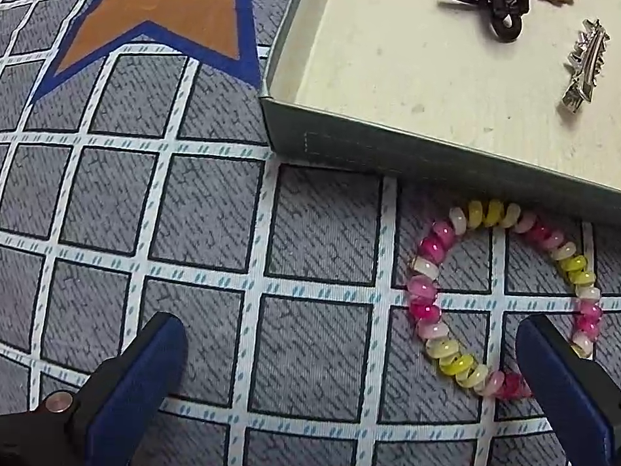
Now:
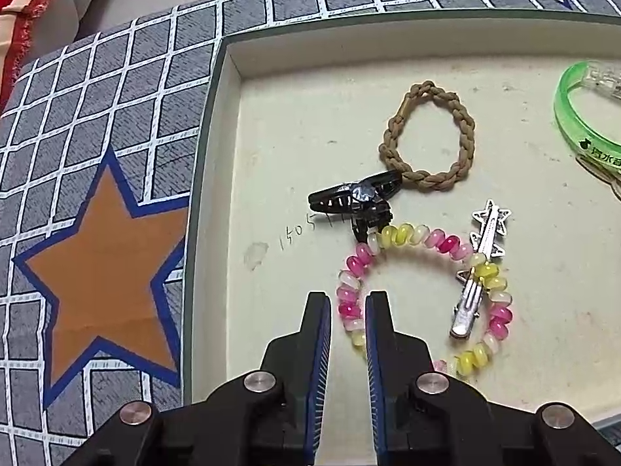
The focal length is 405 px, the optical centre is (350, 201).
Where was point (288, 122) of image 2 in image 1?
out of view
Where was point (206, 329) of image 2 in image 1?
[311, 2]
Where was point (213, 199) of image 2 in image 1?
out of view
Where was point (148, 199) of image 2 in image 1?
out of view
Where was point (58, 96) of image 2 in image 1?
out of view
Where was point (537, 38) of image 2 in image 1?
out of view
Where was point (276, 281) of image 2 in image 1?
[387, 2]
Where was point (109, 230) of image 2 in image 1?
out of view
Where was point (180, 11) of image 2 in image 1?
out of view
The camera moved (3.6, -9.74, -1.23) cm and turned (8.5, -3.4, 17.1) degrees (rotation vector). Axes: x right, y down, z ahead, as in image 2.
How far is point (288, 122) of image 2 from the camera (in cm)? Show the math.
In image 1: out of view, so can't triangulate
Depth by eye ≈ 21.4 cm
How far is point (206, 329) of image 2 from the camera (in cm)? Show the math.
In image 1: (311, 2)
Lens distortion: too large to triangulate
Depth by eye ≈ 15.3 cm
